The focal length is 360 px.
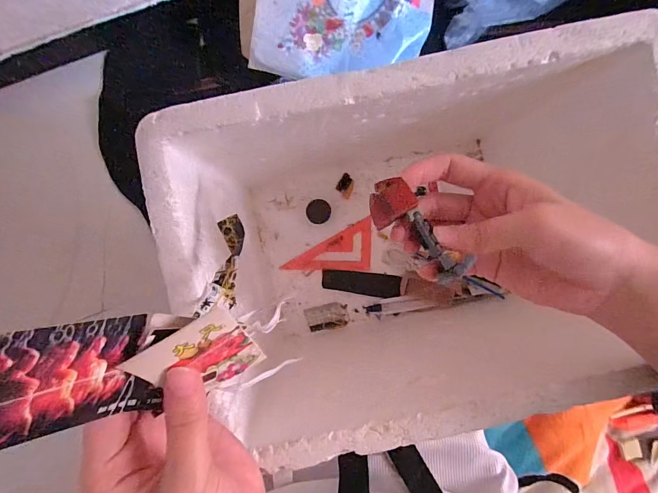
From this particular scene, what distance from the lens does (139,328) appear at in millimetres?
147

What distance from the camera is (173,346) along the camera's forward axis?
0.151 metres

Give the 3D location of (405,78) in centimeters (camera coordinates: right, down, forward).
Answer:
(4.6, -10.1, 21.8)

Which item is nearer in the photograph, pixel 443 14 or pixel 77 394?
pixel 77 394

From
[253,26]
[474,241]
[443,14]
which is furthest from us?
[443,14]

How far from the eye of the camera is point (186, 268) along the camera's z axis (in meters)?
0.219

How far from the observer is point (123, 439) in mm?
168

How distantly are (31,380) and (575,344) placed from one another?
32.6 cm

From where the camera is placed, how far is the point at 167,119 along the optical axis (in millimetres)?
219

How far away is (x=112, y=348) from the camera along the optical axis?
0.460 feet

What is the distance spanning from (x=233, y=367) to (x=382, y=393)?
5.28 inches

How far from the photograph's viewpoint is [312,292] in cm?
45.4

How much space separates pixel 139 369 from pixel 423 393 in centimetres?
18.7

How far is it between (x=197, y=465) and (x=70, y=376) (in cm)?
6.9

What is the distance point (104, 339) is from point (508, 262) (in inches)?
8.70

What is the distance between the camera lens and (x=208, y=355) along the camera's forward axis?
0.556 feet

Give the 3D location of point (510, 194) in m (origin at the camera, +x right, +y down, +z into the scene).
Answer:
(0.108, -0.031, 0.214)

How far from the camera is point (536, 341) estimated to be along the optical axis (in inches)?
11.64

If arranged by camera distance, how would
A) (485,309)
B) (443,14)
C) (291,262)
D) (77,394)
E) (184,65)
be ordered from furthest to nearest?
(184,65)
(443,14)
(291,262)
(485,309)
(77,394)

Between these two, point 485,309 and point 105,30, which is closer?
point 485,309

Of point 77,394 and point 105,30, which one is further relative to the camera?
point 105,30

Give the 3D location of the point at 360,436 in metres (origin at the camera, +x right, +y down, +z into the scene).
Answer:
(0.020, 0.122, 0.229)

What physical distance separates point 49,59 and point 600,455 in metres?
1.550
